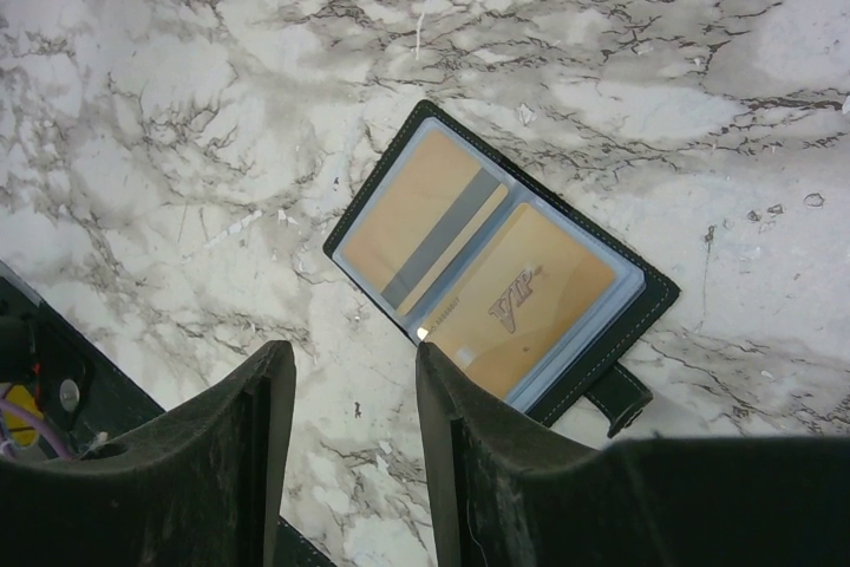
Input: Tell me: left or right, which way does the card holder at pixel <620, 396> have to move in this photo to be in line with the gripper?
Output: Left.
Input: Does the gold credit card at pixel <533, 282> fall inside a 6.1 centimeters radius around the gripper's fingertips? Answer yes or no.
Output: No.
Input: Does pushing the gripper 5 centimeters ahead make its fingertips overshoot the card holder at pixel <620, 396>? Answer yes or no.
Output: Yes.
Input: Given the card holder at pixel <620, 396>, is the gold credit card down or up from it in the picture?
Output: Up.
